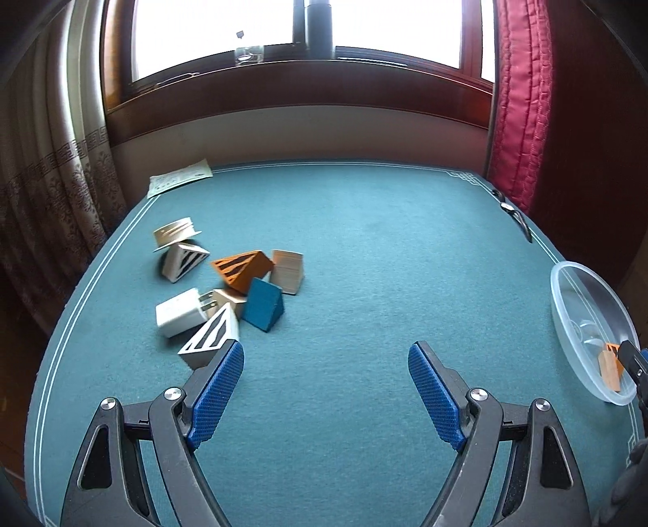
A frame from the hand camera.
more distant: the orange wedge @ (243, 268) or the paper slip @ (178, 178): the paper slip
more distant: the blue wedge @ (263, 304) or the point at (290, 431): the blue wedge @ (263, 304)
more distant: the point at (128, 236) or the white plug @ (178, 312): the point at (128, 236)
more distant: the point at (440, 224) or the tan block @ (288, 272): the point at (440, 224)
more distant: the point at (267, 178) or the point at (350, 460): the point at (267, 178)
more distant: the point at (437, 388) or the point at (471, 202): the point at (471, 202)
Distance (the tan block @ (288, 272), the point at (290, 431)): 142 millimeters
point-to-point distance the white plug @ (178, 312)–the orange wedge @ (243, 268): 70 millimeters
